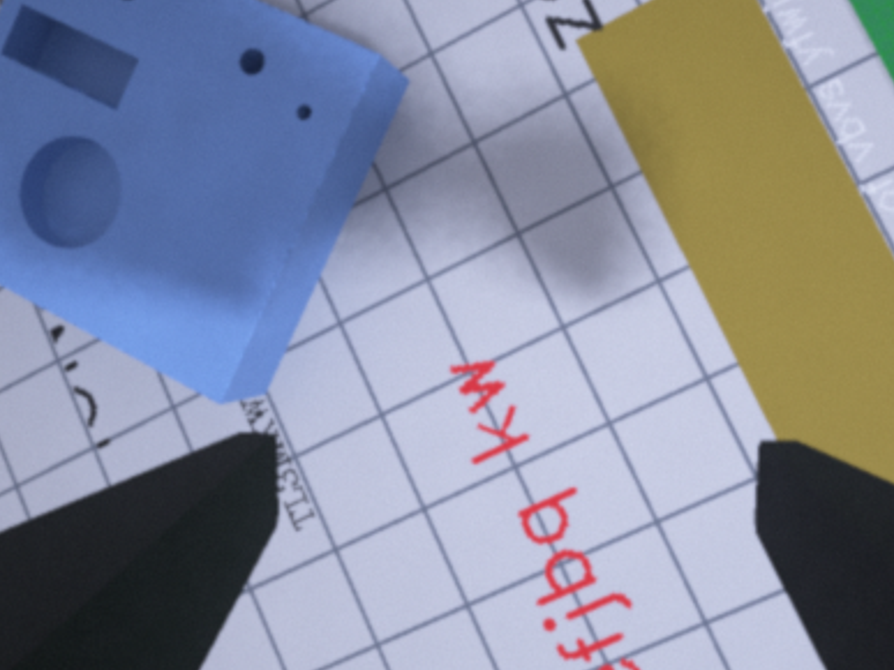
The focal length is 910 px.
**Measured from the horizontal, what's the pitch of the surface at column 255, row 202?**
0°

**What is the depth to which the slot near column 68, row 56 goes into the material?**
1.5 cm

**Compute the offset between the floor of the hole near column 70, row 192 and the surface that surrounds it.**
1.0 cm

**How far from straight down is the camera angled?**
14°

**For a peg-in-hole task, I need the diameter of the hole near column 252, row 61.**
0.8 cm

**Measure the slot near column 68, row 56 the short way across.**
1.6 cm

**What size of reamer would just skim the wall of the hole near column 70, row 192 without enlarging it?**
3.3 cm

